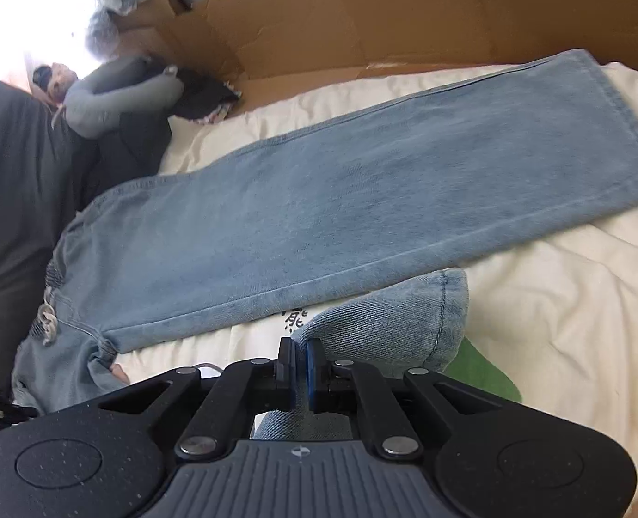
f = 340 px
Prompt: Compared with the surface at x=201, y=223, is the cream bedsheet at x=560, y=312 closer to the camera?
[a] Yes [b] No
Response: a

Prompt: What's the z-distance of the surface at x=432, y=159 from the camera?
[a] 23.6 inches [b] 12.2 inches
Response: b

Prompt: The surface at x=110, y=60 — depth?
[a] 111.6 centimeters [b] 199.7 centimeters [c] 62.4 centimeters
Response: c

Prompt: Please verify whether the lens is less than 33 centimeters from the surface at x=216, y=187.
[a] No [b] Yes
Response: a

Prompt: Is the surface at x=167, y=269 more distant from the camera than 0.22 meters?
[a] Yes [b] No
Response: a

